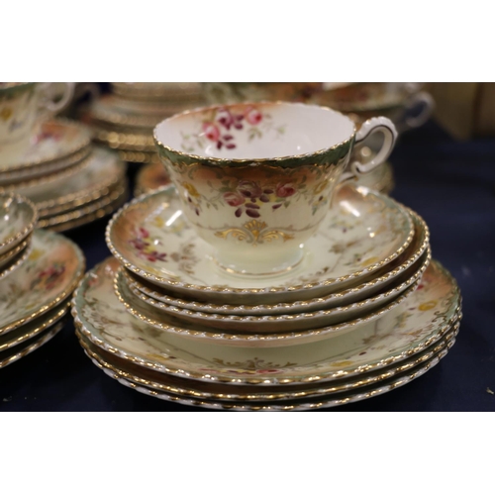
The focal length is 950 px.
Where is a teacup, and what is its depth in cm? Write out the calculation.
Pixel: (262, 175)
Edges: (181, 195), (393, 144)
Span in the image = √((393 - 181)² + (195 - 144)²) = 218 px
Real span ≈ 10.6 cm
Distance from the camera = focal length × real span / span in the image = 950 × 10.6 / 218 = 46.2 cm
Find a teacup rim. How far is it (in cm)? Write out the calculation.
Pixel: (250, 159)
Edges: (153, 138), (355, 130)
Span in the image = √((355 - 153)² + (138 - 130)²) = 202 px
Real span ≈ 9.1 cm
Distance from the camera = focal length × real span / span in the image = 950 × 9.1 / 202 = 42.8 cm
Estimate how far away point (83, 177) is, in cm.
63.6
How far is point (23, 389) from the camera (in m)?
0.44
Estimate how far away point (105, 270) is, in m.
0.48
